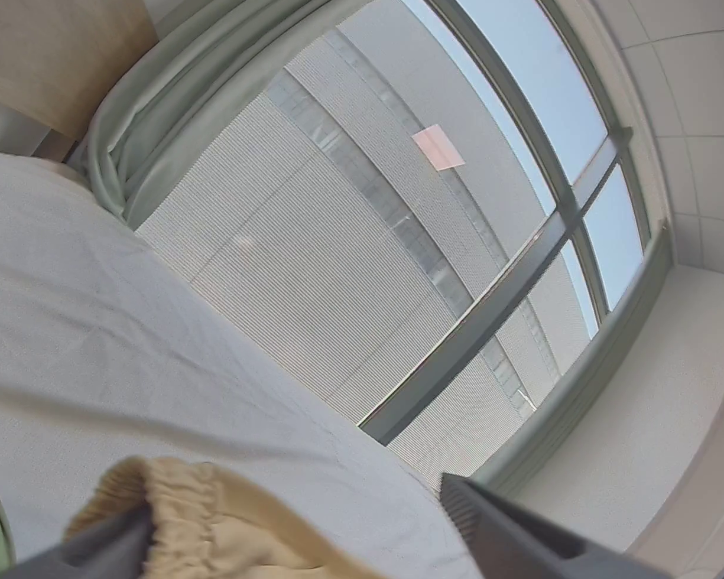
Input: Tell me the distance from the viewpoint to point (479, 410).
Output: 5.0 ft.
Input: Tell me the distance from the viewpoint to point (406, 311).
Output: 4.5 ft.
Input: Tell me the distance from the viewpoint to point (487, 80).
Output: 4.4 ft.
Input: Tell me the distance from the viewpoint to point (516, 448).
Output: 5.0 ft.
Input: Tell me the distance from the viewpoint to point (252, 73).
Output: 2.6 ft.
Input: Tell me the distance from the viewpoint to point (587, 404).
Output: 5.6 ft.
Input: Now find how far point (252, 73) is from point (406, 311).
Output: Estimated: 3.5 ft.
